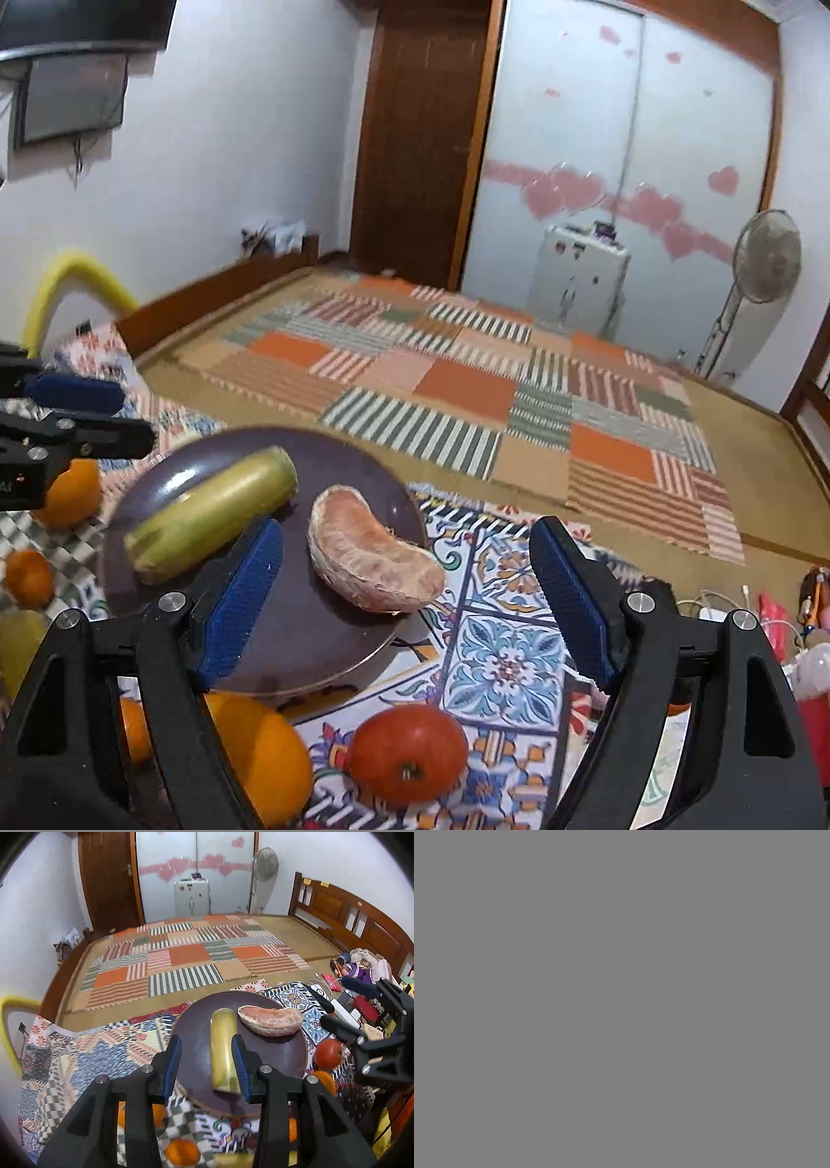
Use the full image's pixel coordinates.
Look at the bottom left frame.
(1) In this picture, how far from the camera is the woven straw mat at 305,940?
Options: 1933 mm | 929 mm | 447 mm | 215 mm
Solution: 929 mm
(2) Answer this for the image: point 223,1038 closer to the camera than the small white cabinet at 191,898?
Options: Yes | No
Solution: Yes
(3) How far is point 230,1019 from where the picture was taken?
Options: 29 mm | 107 mm | 56 mm | 206 mm
Solution: 206 mm
(4) From the camera's point of view, is point 88,1053 or point 102,934 farther away?
Options: point 102,934 | point 88,1053
Solution: point 102,934
